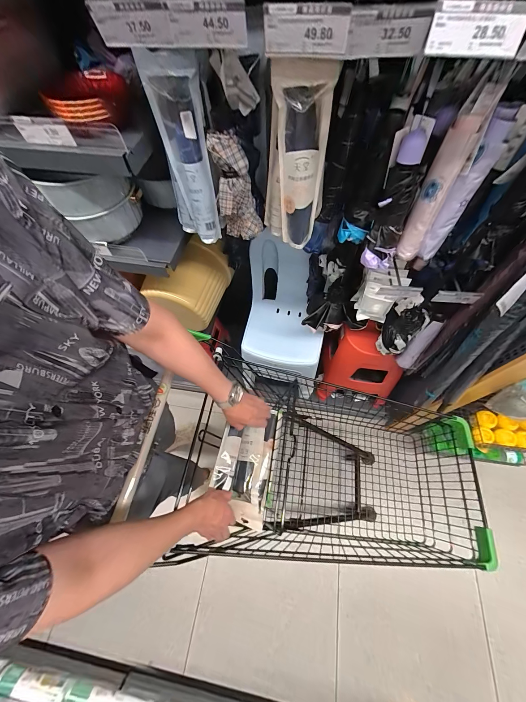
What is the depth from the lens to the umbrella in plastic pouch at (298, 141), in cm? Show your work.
Edges: (309, 58), (283, 241)
Actual size across the line of sight: about 35.8 cm
Size in the image = sqrt((309 - 283)^2 + (241 - 58)^2) = 185 px
Focal length: about 260 px
Distance from the camera = focal length * actual size / size in the image = 260 * 35.8 / 185 = 50.3 cm
